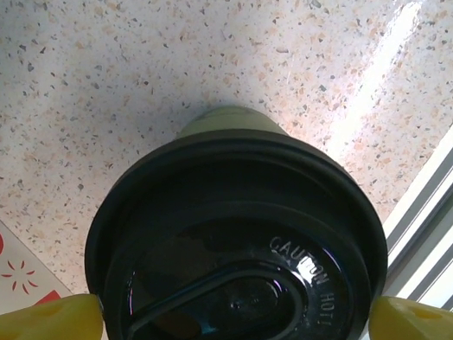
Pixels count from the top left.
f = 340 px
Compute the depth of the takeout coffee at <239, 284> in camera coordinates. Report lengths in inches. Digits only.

3.5

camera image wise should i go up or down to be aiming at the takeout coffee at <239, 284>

up

